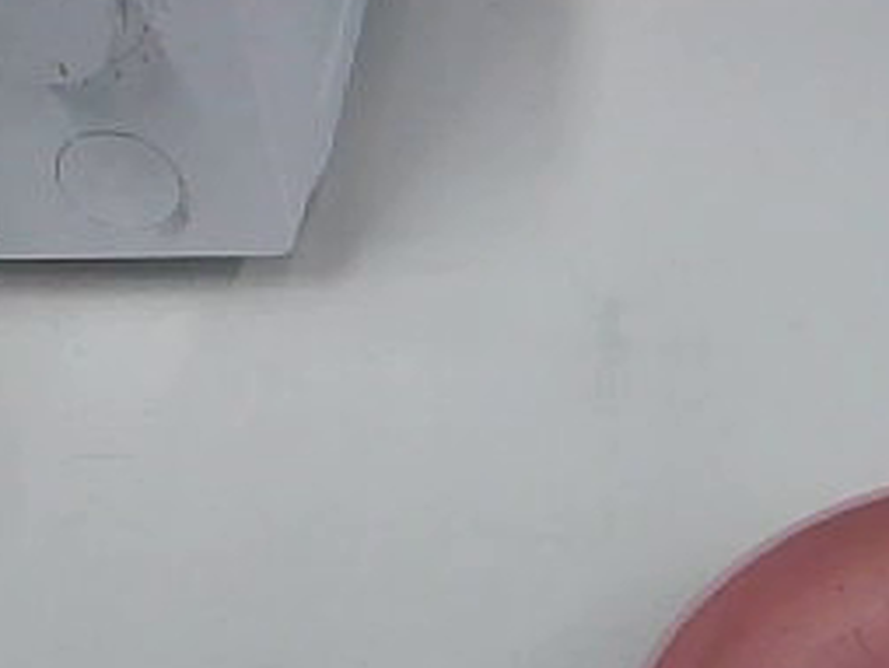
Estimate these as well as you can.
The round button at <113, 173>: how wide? It's about 3.5 centimetres across.
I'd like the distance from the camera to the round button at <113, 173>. The camera is 50.5 centimetres from the round button at <113, 173>.
